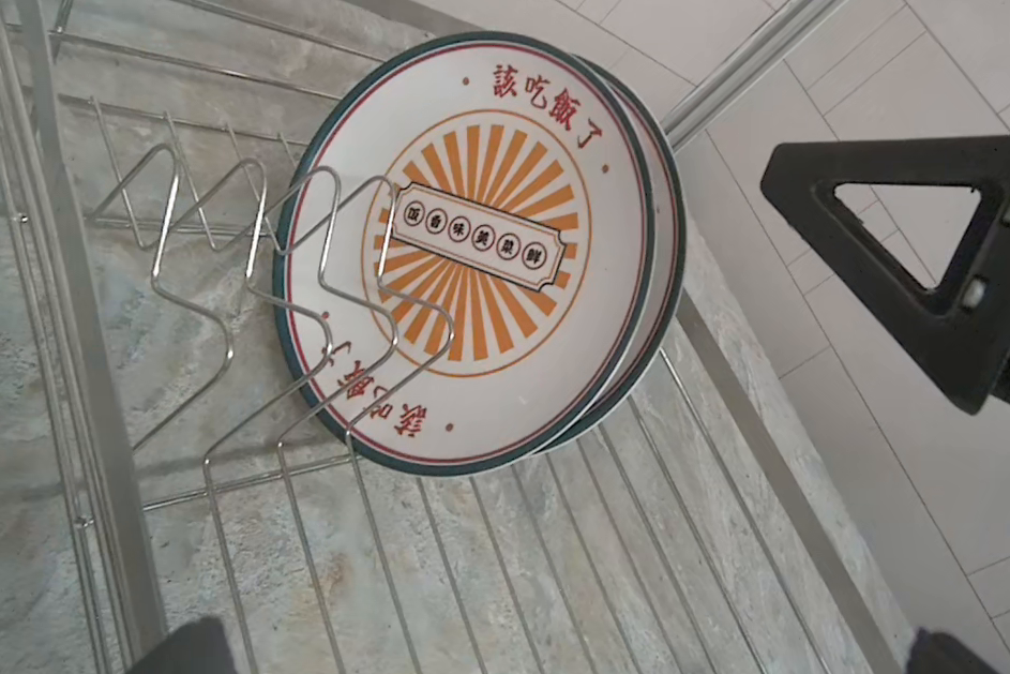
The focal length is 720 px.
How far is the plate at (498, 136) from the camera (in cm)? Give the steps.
True size: about 18.0 cm
Opposite edges: (452, 475), (477, 33)
Size in the image = sqrt((477 - 452)^2 + (475 - 33)^2) = 443 px
Depth = focal length * true size / size in the image = 720 * 18.0 / 443 = 29.3 cm
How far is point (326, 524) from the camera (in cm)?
30.7
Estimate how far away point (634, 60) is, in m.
0.814
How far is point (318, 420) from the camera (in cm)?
33.2
